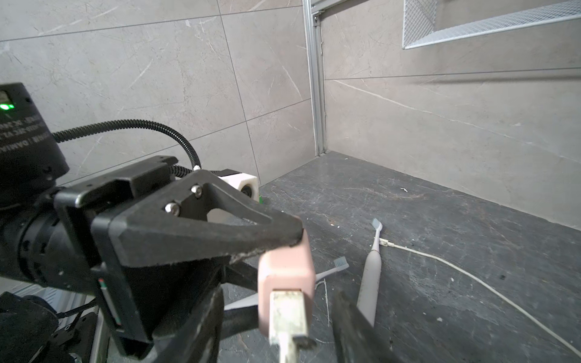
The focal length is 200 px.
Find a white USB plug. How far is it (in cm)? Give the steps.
Pixel: (287, 311)
Opposite edges: (269, 326), (308, 327)
Apparent size = sqrt((308 - 269)**2 + (327 - 326)**2) = 39 px
Actual size ~ 1.5 cm
Depth = focal length * actual size / apparent size = 200 * 1.5 / 39 = 7.7 cm
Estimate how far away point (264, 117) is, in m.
0.662
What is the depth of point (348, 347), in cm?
7.4
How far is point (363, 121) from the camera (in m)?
0.628
